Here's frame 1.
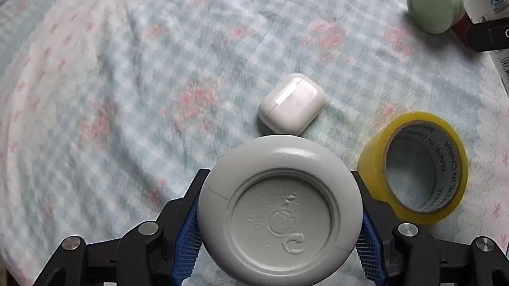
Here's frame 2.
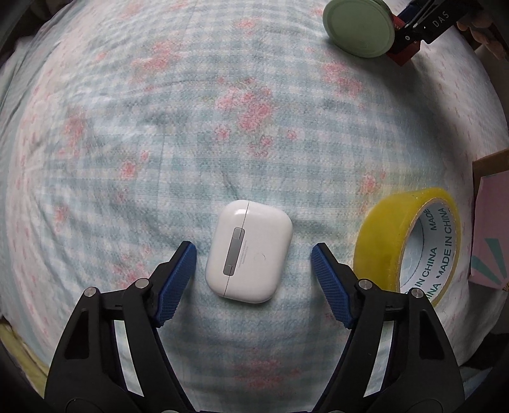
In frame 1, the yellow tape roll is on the right.
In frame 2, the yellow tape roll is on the right.
